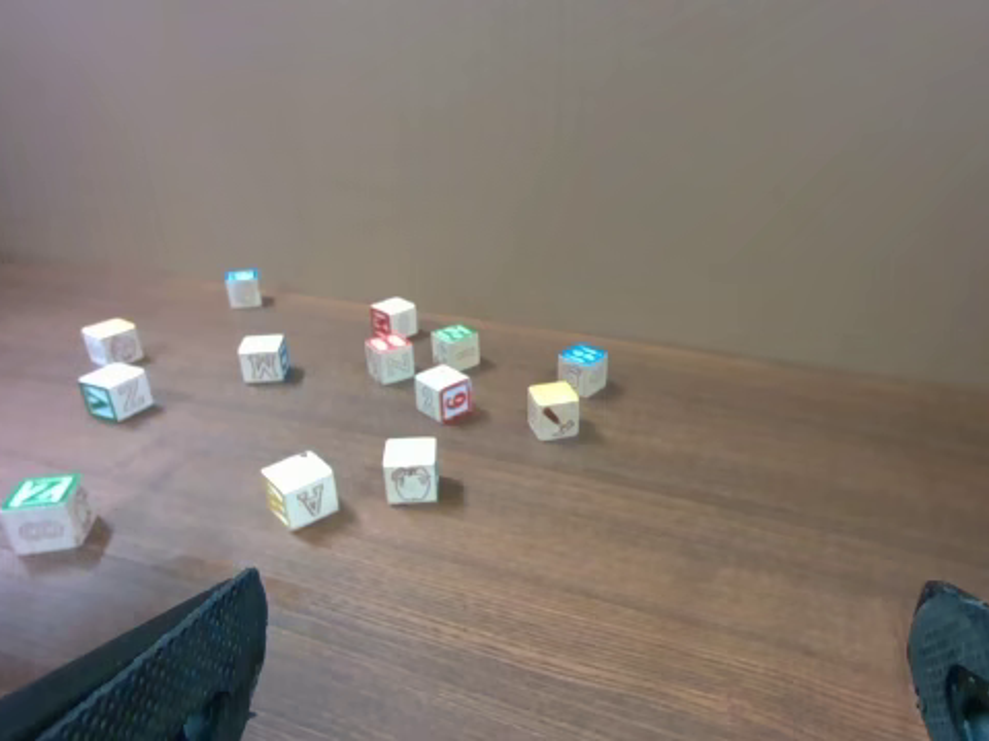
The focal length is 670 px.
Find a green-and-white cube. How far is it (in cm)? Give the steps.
Location: (48, 517)
Endpoints: (41, 479), (51, 550)
Span in the image = sqrt((51 - 41)**2 + (550 - 479)**2) = 72 px
Physical span ~ 3.9 cm
Distance = focal length * physical span / span in the image = 670 * 3.9 / 72 = 36.3 cm
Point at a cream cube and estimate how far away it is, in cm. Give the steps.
Location: (299, 476)
Endpoints: (269, 503), (333, 476)
Span in the image = sqrt((333 - 269)**2 + (503 - 476)**2) = 69 px
Physical span ~ 3.9 cm
Distance = focal length * physical span / span in the image = 670 * 3.9 / 69 = 37.9 cm
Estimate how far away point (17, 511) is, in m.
0.35
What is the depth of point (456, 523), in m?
0.39
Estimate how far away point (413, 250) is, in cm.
67.8
